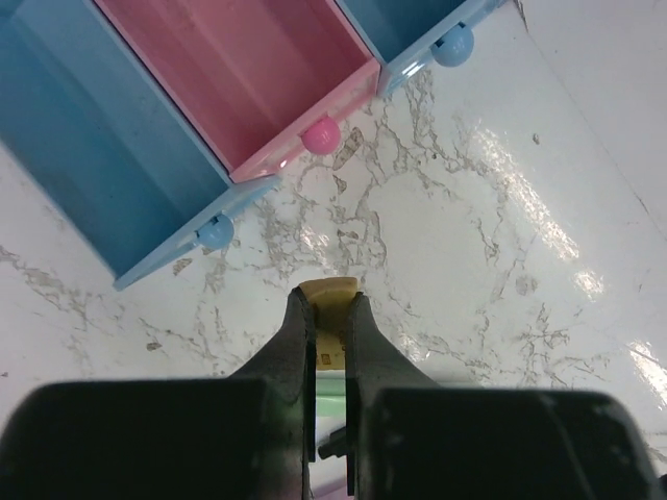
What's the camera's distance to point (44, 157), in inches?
approximately 7.3 in
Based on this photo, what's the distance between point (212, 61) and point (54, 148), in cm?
approximately 9.3 cm
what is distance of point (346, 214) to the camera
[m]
approximately 0.244 m
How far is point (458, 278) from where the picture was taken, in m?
approximately 0.249 m
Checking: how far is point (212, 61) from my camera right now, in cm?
approximately 22.7 cm
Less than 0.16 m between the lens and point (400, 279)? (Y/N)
N
